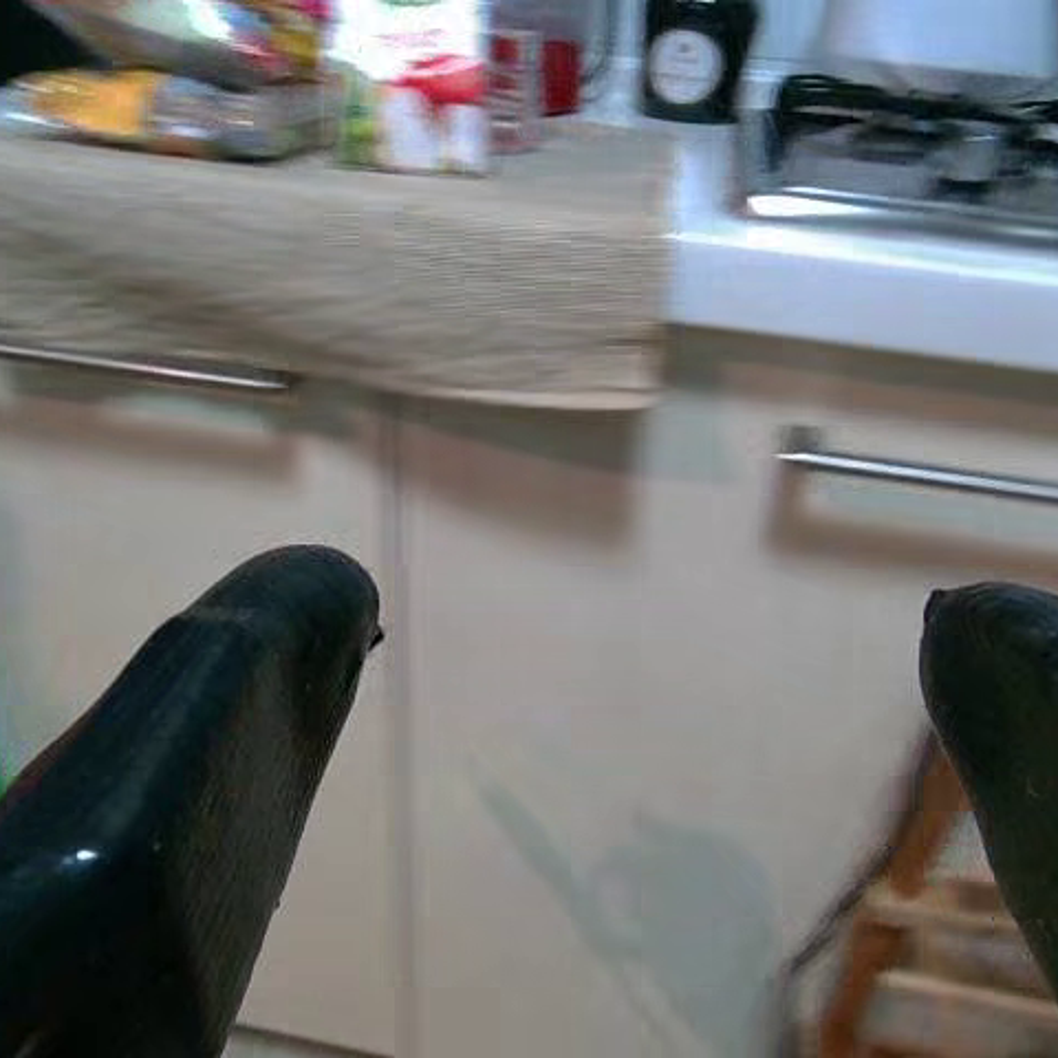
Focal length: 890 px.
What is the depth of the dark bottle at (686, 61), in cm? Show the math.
Real size ≈ 7.9 cm
Edges: (644, 61), (743, 61)
Size in the image = 743 − 644 = 99 px
Distance = focal length × real size ÷ size in the image = 890 × 7.9 ÷ 99 = 71.0 cm
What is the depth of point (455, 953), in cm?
65.0
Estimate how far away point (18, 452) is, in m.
0.49
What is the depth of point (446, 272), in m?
0.37
